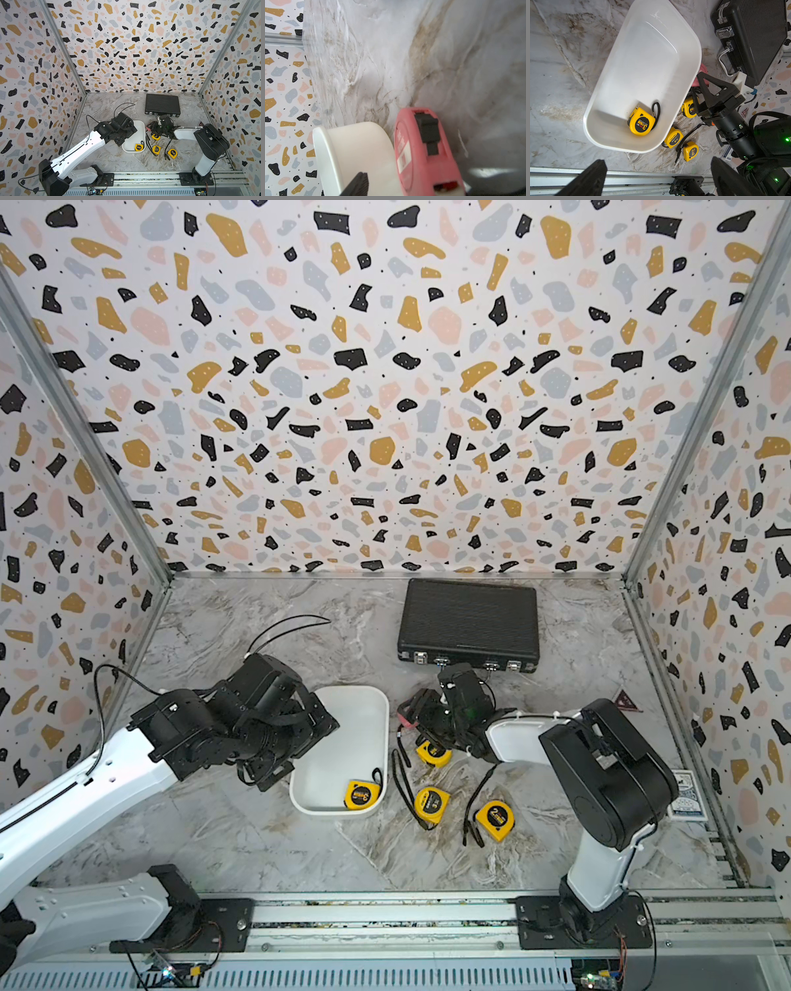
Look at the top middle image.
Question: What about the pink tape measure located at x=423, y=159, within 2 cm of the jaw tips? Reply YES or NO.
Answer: NO

